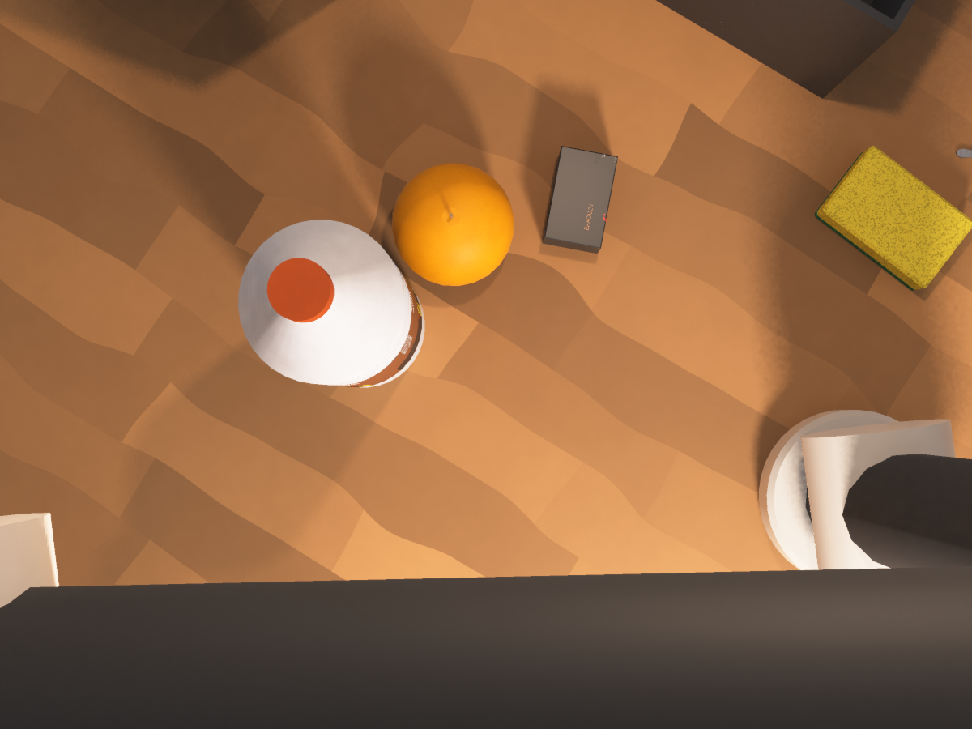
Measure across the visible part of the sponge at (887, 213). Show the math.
True span ≈ 9.2 cm
Edge pixels: (841, 179), (947, 259)
Apparent span = √((947 - 841)² + (259 - 179)²) = 133 px
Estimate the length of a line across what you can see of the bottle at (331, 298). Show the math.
True span ≈ 8.7 cm
Edge pixels: (331, 220), (331, 385)
Apparent span = 385 - 220 = 165 px
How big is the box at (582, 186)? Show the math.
True span ≈ 6.8 cm
Edge pixels: (571, 248), (589, 150)
Apparent span = √((589 - 571)² + (248 - 150)²) = 100 px
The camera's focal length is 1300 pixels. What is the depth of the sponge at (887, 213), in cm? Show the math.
Depth = focal length · true span / apparent span = 1300 · 9.2 / 133 = 89.9 cm
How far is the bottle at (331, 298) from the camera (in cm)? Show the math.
Depth = focal length · true span / apparent span = 1300 · 8.7 / 165 = 68.5 cm
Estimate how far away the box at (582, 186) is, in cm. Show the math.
Depth = focal length · true span / apparent span = 1300 · 6.8 / 100 = 88.4 cm
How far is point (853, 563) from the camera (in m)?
0.794
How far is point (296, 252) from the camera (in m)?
0.656
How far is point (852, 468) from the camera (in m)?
0.790
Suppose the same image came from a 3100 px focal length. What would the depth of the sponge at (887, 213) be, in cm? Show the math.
Depth = focal length · true span / apparent span = 3100 · 9.2 / 133 = 214.4 cm
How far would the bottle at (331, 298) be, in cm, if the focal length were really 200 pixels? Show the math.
Depth = focal length · true span / apparent span = 200 · 8.7 / 165 = 10.5 cm
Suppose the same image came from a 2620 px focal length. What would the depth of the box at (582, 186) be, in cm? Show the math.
Depth = focal length · true span / apparent span = 2620 · 6.8 / 100 = 178.2 cm
